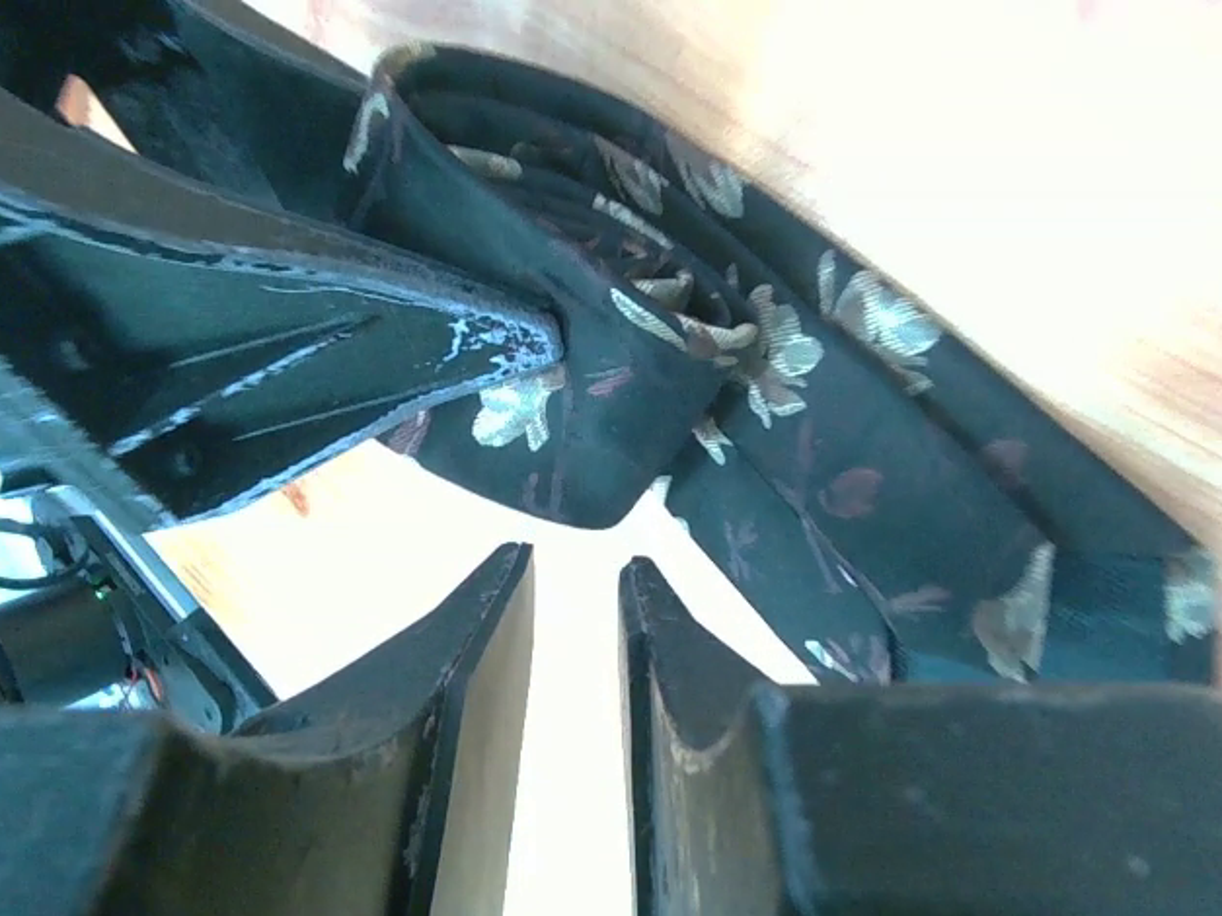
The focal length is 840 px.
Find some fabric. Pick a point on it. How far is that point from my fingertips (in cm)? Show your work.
Where the fingertips would meet: pixel (571, 564), depth ≈ 14.9 cm
Fabric: pixel (926, 534), depth ≈ 15.3 cm
Ahead = object depth - fingertip depth = 15.3 - 14.9 = 0.4 cm
Right of the fingertips ≈ 6.5 cm
Down from the fingertips ≈ -0.5 cm
Straight-line distance = √(ahead² + right² + down²) = √(0.4² + 6.5² + (-0.5)²) = 6.5 cm
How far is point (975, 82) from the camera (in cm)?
14.0
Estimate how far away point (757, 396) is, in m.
0.17
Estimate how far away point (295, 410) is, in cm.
15.8
